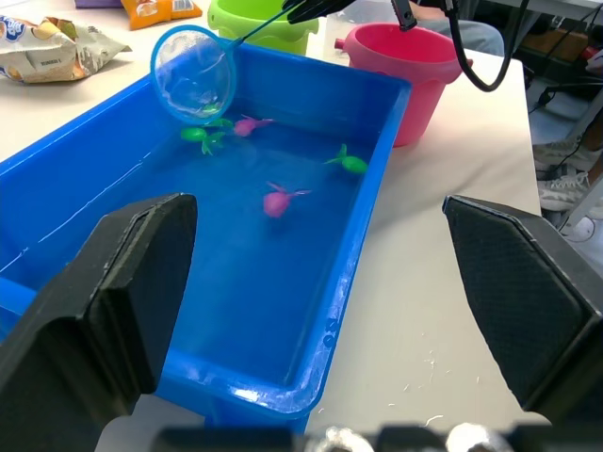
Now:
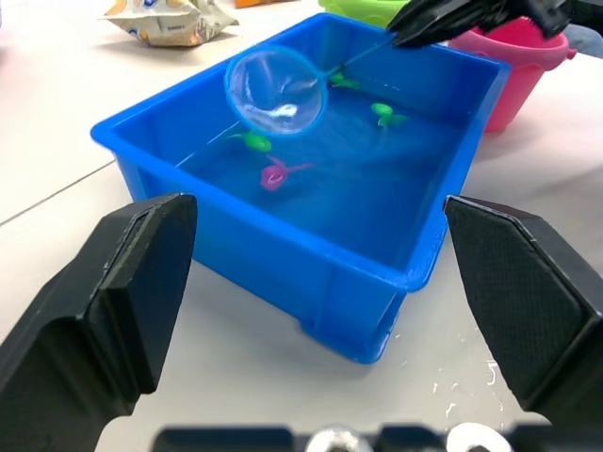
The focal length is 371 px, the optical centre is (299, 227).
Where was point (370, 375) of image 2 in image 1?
out of view
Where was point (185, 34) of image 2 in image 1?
[63, 68]
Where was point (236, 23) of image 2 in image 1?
[128, 49]
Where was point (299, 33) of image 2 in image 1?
[184, 63]
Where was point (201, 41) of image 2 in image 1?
[88, 73]
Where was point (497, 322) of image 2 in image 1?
on the gripper
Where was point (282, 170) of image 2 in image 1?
hidden
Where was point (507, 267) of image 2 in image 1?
on the gripper
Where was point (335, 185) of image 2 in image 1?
[239, 232]
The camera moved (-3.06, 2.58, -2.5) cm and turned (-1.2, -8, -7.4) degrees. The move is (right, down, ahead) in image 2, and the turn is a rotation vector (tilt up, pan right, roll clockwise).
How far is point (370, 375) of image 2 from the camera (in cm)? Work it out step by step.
Same point in image 1: out of view, so can't triangulate
Depth ≈ 18.0 cm
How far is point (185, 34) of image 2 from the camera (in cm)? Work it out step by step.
Same point in image 1: (63, 68)
Lens distortion: small
Corrected for the turn = (63, 68) rotated by (1.2, 8, 7.4) degrees = (149, 46)
Disparity in x = 149 - 185 = -36 px
Pixels from centre = 149 - 299 = -150 px
Depth = (focal length · move right - pixels from centre · move ahead) / disparity = (371 · (-3.06) - (-150) · (-2.5)) / (-36) = (-1135.26 - 375) / (-36) = -1510.26 / (-36) = 42.0 cm
